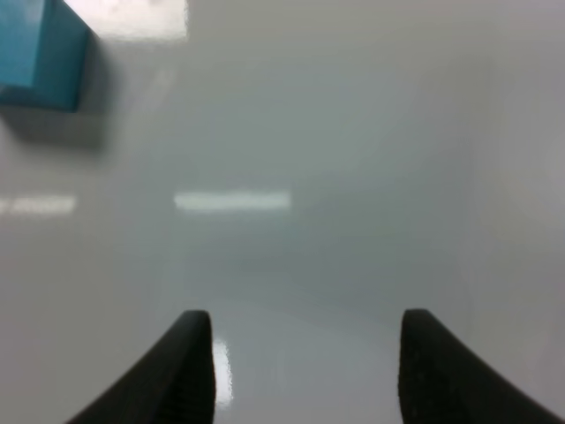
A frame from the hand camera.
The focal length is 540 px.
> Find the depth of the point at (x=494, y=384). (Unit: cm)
approximately 8.6 cm
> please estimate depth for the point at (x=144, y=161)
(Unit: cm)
approximately 25.4 cm
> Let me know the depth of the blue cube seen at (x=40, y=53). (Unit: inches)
approximately 8.4 in
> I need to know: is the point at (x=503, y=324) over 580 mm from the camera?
no
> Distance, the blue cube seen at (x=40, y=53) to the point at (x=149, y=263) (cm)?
approximately 10.2 cm
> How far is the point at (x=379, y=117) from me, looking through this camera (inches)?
approximately 10.6 in
